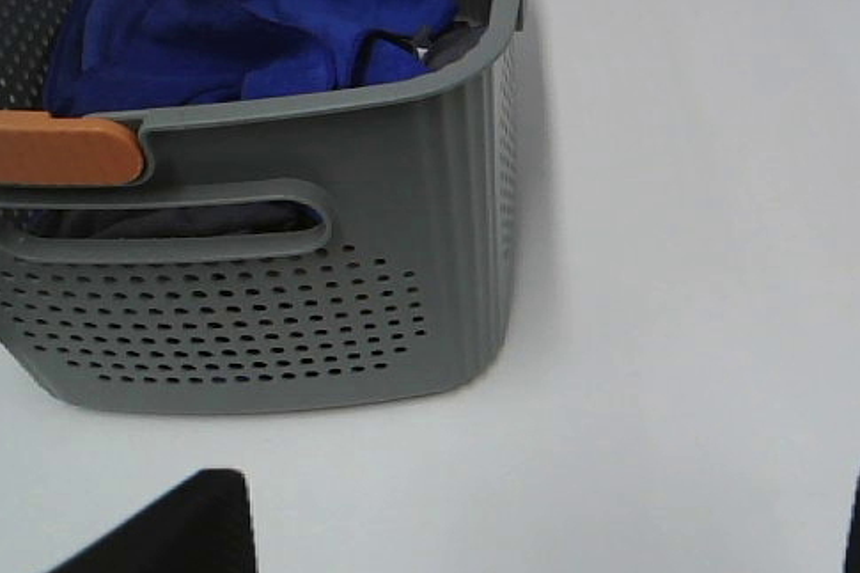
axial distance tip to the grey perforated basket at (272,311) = 23 cm
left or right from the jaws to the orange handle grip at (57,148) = left
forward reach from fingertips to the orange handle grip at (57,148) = 17 cm
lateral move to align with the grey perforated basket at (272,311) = left: 11 cm
